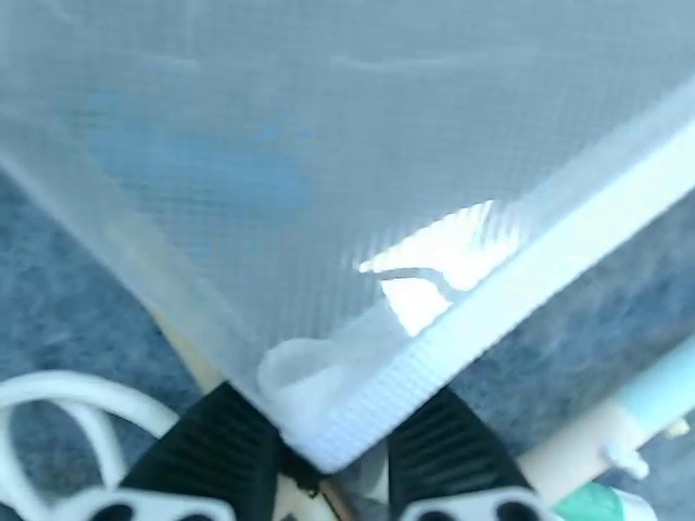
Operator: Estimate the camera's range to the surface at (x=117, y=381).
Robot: 12.6 centimeters
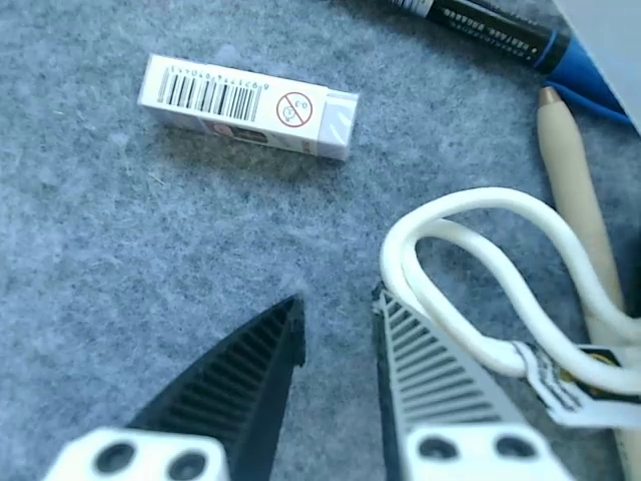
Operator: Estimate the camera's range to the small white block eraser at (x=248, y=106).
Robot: 12.3 centimeters
